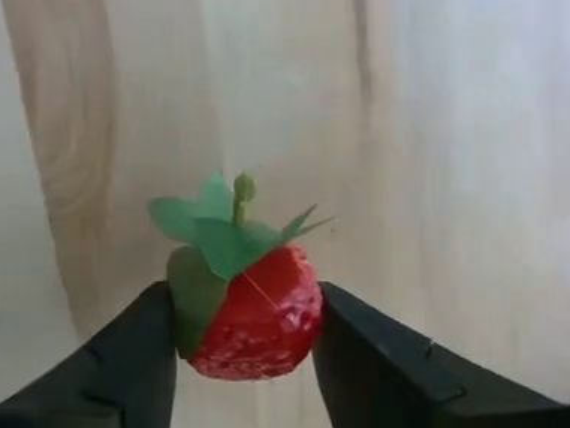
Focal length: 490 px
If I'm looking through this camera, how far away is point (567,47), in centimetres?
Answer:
14 cm
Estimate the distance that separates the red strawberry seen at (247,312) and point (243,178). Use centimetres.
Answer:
4 cm
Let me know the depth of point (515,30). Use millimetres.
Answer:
135 mm
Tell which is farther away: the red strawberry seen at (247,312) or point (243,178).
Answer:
point (243,178)
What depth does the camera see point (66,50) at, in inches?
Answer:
4 in
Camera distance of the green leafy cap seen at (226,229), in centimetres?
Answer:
10 cm
